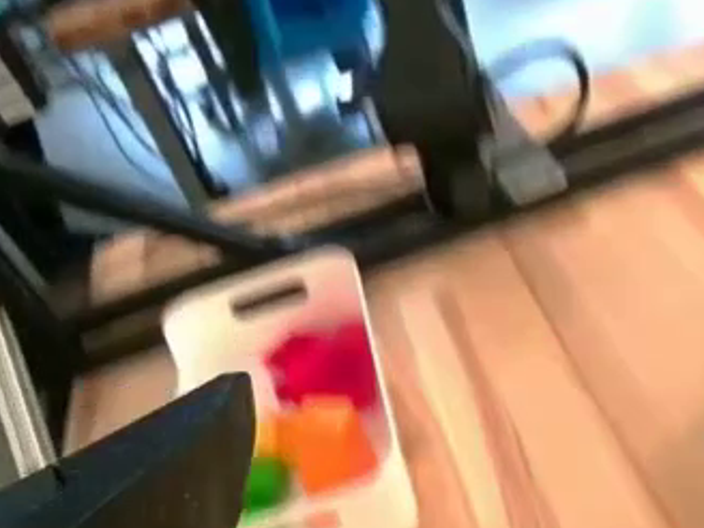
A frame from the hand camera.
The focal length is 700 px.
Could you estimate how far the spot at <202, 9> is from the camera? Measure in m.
0.243

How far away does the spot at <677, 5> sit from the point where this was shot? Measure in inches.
99.4

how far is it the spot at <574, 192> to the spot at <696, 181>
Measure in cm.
10.1

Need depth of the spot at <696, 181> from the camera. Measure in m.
0.553

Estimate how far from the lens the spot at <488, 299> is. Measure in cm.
52.6

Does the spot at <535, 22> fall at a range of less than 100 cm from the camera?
no

